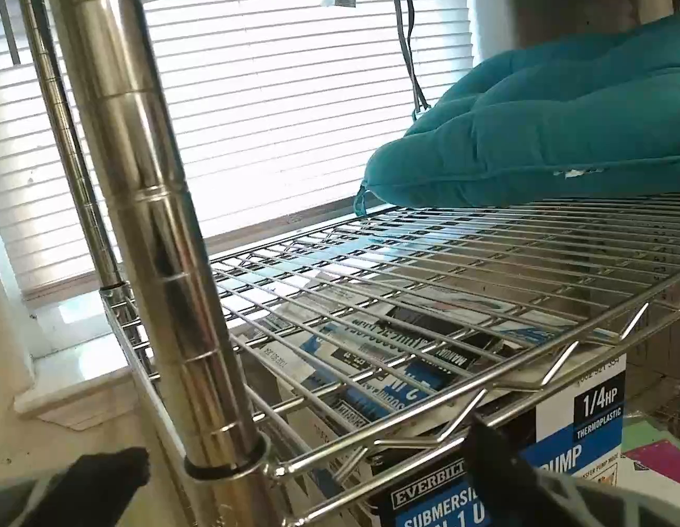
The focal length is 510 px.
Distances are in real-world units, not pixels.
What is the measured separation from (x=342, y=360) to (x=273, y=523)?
0.14 m

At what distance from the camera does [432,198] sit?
66.0 centimetres

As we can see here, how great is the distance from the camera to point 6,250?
23.77 inches

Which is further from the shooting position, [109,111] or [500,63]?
[500,63]

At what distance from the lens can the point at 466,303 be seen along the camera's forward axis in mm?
342

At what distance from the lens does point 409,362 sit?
0.27 metres

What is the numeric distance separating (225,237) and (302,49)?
311mm

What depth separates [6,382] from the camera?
543mm

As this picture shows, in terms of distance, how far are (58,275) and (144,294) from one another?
1.957 feet

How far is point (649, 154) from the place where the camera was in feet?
1.52

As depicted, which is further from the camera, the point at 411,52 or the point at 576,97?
the point at 411,52

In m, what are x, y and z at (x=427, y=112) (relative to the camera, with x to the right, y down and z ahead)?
(0.140, -0.242, 0.833)

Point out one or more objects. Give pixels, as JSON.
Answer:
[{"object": "wire shelf", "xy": [510, 278]}]

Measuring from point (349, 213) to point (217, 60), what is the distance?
0.31 metres

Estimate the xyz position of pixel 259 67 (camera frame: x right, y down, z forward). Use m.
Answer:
(-0.117, -0.293, 0.764)

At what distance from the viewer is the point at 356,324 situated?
0.34 meters

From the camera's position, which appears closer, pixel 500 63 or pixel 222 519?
pixel 222 519

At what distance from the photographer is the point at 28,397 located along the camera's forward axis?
54.0 cm
